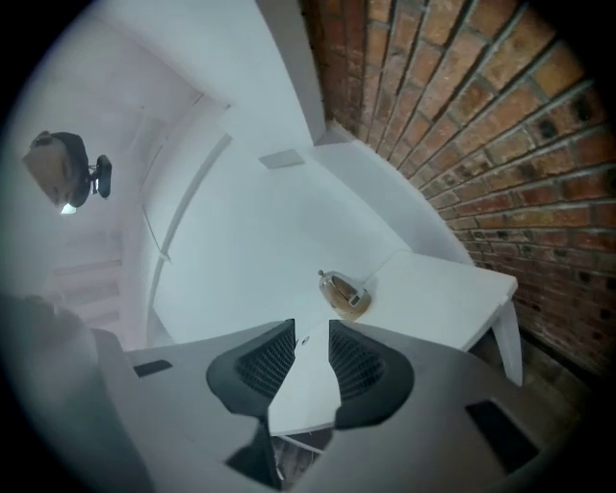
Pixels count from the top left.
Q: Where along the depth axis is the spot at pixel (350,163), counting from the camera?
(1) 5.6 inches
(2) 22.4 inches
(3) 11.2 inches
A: (2) 22.4 inches
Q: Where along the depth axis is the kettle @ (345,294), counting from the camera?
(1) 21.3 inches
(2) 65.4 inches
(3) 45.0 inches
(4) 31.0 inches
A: (1) 21.3 inches
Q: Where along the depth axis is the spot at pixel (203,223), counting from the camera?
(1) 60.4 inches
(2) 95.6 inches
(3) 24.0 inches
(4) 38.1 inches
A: (4) 38.1 inches
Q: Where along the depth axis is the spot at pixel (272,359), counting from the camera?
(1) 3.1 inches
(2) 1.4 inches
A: (1) 3.1 inches
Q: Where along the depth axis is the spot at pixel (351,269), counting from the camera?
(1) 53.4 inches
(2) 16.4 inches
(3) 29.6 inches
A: (3) 29.6 inches
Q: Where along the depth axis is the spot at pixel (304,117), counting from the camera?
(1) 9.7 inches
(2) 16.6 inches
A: (2) 16.6 inches
